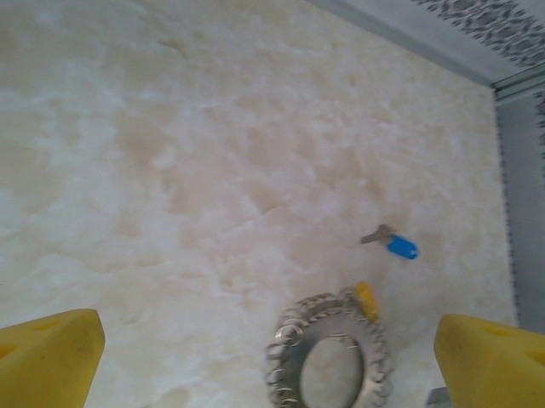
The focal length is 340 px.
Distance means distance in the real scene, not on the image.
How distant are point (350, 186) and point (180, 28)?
24.6cm

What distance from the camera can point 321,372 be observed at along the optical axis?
0.34 m

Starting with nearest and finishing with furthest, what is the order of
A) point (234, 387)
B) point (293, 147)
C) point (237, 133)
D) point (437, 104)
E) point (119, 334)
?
point (119, 334)
point (234, 387)
point (237, 133)
point (293, 147)
point (437, 104)

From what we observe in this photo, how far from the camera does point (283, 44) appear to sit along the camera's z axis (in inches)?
14.66

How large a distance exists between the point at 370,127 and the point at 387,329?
0.829 ft

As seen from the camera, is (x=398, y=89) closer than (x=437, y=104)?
Yes

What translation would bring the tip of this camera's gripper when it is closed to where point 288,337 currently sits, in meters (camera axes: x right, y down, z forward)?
(0.020, 0.094, 0.236)

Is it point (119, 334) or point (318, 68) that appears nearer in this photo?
point (119, 334)

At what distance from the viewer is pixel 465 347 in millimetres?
81

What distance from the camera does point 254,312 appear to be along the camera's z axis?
0.31m

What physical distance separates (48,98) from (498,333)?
0.980 feet

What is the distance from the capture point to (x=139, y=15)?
292mm

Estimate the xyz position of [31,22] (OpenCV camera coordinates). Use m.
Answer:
(-0.177, -0.139, 0.249)

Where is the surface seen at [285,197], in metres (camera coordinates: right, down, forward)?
(0.020, -0.010, 0.349)

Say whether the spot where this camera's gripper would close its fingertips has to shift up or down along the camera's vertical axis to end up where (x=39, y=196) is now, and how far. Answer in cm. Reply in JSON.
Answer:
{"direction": "up", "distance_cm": 4.1}

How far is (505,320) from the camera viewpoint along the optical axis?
0.55m

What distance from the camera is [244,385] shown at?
0.30 m

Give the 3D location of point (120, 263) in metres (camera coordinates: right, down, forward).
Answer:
(-0.114, 0.045, 0.260)

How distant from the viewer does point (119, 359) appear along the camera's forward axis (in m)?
0.25

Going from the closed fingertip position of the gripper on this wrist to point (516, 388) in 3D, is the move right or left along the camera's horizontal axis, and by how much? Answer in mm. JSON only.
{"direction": "right", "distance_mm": 49}

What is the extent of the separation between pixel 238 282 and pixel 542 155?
64.2 centimetres

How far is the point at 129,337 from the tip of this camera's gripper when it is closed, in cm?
20.7

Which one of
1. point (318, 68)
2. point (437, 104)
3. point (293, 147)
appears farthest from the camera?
point (437, 104)

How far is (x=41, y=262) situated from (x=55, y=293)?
2.5cm

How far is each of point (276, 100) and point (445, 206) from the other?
31.3 cm

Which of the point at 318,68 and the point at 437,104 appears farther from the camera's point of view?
the point at 437,104

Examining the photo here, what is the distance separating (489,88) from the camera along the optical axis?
2.032 feet
